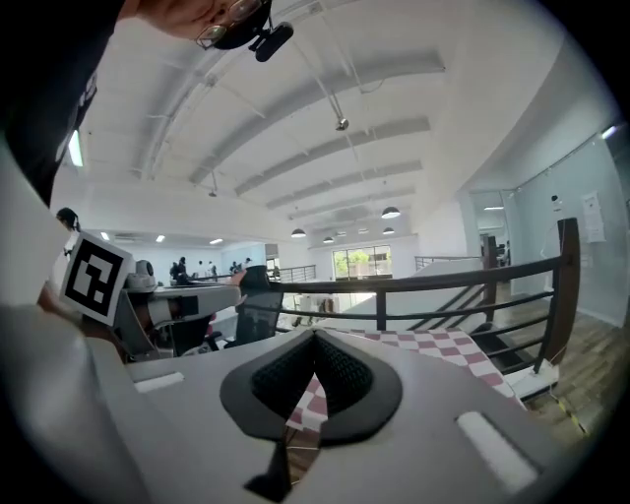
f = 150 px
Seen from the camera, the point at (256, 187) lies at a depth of 3.98 m.
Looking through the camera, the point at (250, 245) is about 5.41 m away.
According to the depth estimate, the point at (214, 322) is 1.01 m from the camera.
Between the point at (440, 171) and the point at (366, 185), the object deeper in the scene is the point at (366, 185).
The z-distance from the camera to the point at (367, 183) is 4.28 m.
